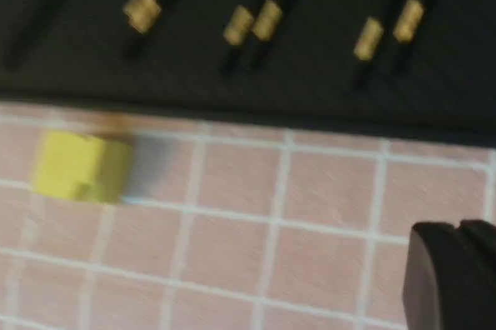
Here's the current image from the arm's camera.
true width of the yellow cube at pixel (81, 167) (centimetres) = 3.7
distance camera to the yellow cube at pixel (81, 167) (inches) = 12.0
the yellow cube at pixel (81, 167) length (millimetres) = 54
